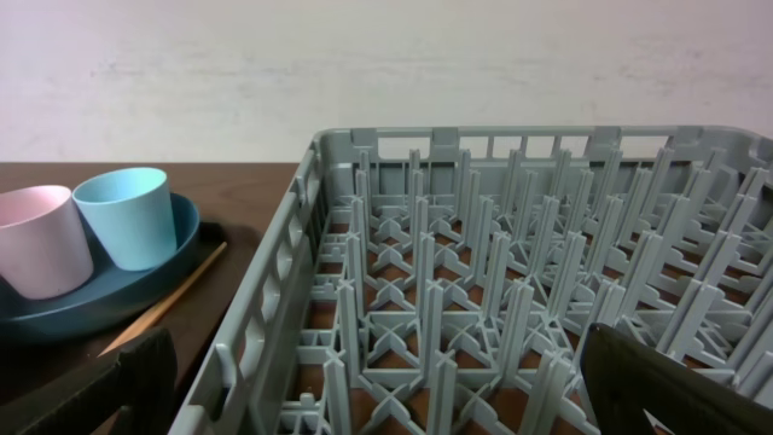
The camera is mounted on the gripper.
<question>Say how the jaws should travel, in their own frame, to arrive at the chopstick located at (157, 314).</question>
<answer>19.2cm left / 14.1cm down / 19.1cm forward</answer>
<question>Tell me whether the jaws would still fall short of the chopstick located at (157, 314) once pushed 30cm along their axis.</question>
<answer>no</answer>
